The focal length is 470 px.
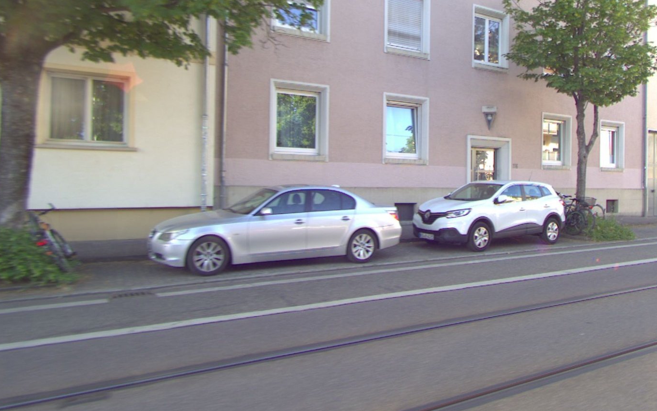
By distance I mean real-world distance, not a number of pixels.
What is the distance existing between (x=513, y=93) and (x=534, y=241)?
6.70m

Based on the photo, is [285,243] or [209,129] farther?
[209,129]

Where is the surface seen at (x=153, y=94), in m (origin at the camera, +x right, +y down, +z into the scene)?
(-3.89, -2.38, 10.88)

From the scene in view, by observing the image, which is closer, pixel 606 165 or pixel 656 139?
pixel 606 165

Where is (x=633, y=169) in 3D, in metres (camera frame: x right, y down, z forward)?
(13.11, -1.45, 19.14)

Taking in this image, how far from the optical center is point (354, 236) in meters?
9.20

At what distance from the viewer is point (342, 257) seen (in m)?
9.19

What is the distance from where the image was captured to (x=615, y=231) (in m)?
13.0

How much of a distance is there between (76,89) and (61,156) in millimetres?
1574

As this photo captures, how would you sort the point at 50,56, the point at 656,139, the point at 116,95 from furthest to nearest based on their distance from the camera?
the point at 656,139, the point at 116,95, the point at 50,56

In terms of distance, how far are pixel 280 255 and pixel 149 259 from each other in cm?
232

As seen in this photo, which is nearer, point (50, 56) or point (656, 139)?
point (50, 56)

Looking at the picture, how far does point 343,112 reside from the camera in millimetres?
13077

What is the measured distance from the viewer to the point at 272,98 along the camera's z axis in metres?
12.5

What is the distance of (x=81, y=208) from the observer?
10.8 m

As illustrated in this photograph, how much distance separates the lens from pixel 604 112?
59.4 feet

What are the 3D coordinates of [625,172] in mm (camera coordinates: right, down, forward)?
(12568, -1299, 18899)

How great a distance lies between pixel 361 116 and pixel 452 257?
5.73m

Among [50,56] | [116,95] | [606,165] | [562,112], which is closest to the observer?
[50,56]

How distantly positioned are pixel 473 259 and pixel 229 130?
21.6 feet

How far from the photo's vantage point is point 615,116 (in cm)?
1840

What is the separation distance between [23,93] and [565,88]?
14.7 m

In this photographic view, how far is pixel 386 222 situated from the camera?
947 centimetres
